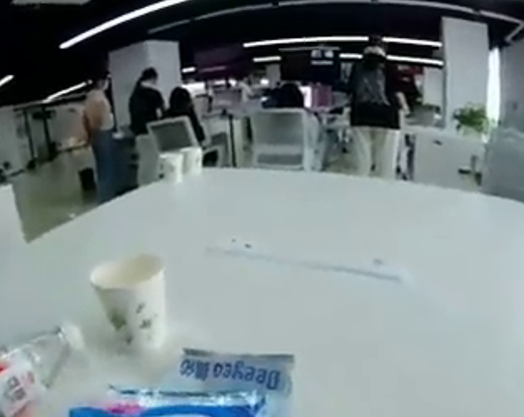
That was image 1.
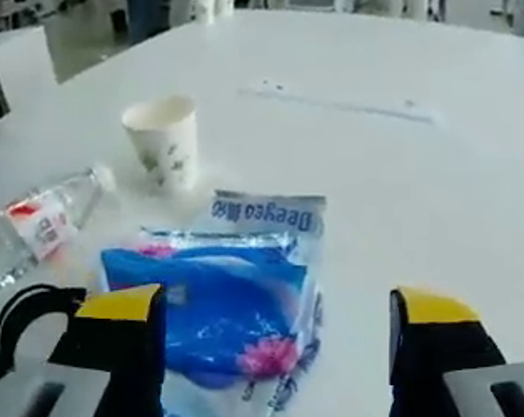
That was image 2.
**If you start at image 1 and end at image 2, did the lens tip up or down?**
Down.

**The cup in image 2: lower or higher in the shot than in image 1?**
Higher.

